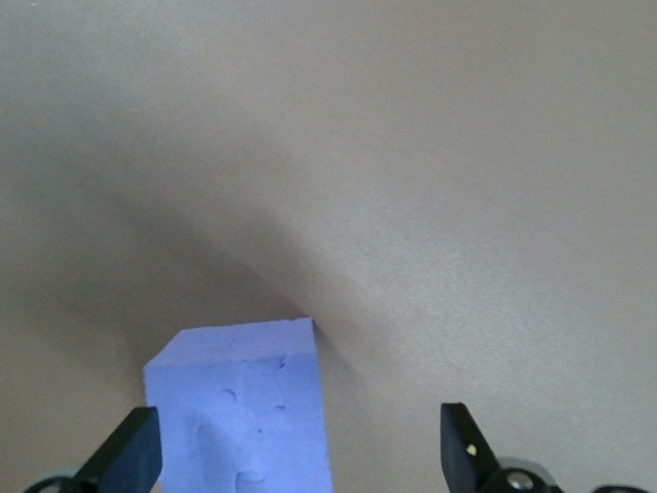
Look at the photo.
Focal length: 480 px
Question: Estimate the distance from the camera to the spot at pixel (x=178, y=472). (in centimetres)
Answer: 17.6 cm

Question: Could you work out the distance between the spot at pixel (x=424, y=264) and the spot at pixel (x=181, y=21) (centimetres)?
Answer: 16.2 cm

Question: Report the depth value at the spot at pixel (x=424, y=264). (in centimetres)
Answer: 23.3 cm

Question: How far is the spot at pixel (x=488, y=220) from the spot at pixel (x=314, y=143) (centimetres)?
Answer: 9.3 cm

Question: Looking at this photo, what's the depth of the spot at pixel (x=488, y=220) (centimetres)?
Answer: 23.4 cm

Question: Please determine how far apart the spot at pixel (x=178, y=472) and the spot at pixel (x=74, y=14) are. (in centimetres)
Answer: 20.2 cm

